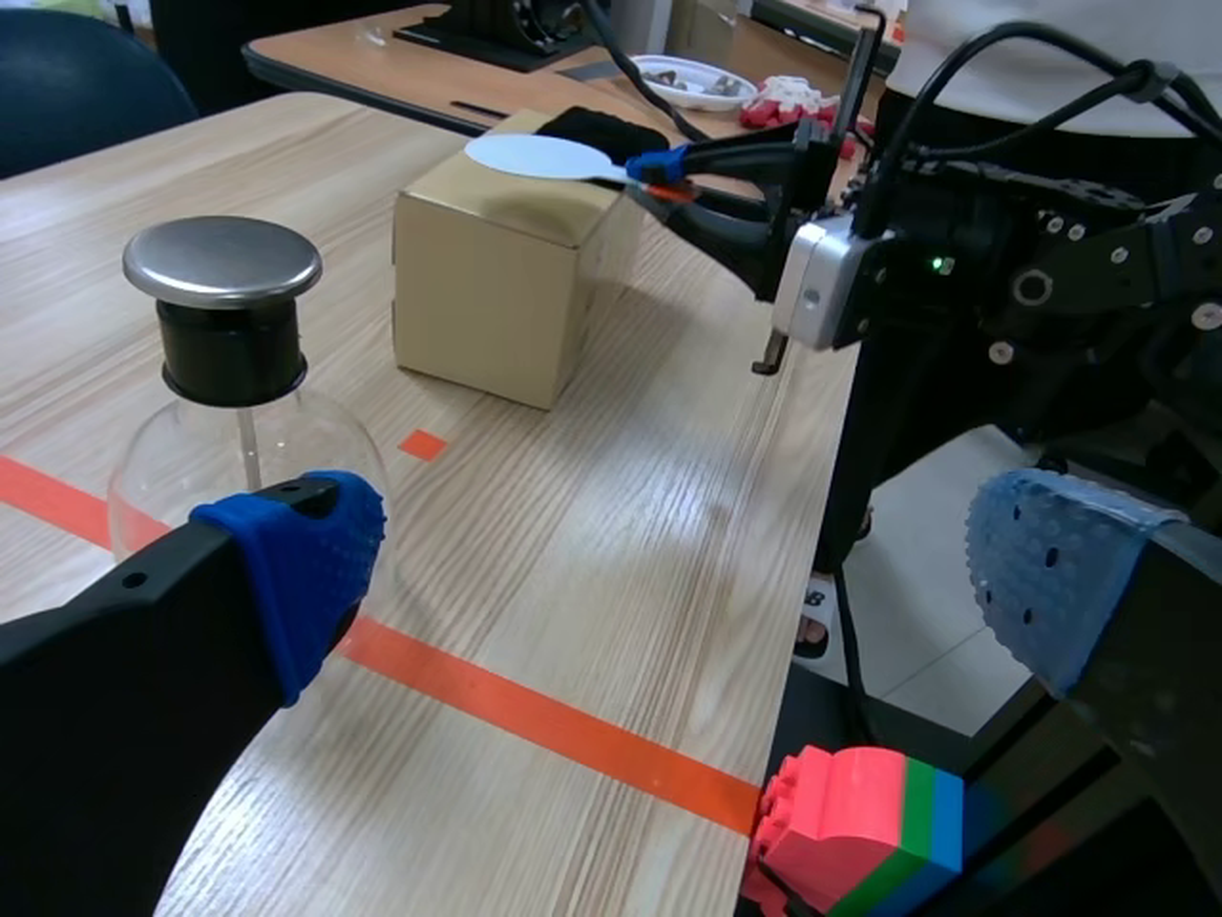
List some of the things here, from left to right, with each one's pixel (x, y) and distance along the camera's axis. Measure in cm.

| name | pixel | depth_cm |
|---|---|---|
| dark blue chair | [71, 85] | 58.2 |
| glass jar | [241, 417] | 22.3 |
| cardboard box | [497, 277] | 38.4 |
| black cloth | [619, 140] | 43.3 |
| white bowl | [692, 71] | 96.1 |
| colorful toy block | [850, 831] | 23.0 |

